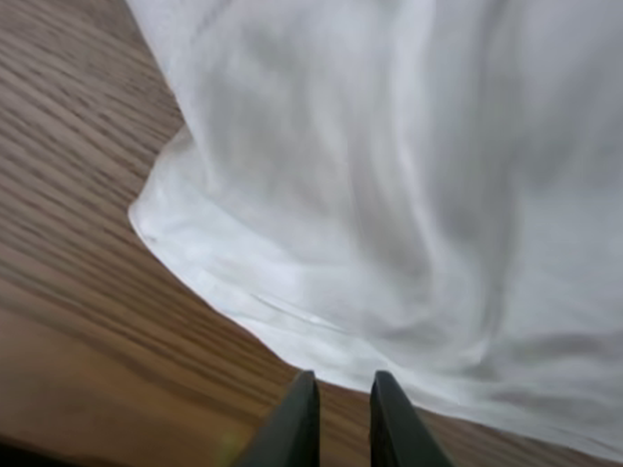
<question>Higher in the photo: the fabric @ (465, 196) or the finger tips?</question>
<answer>the fabric @ (465, 196)</answer>
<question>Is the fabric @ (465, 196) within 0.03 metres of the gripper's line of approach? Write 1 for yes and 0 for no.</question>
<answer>0</answer>
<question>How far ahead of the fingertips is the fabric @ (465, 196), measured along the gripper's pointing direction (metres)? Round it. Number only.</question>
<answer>0.07</answer>
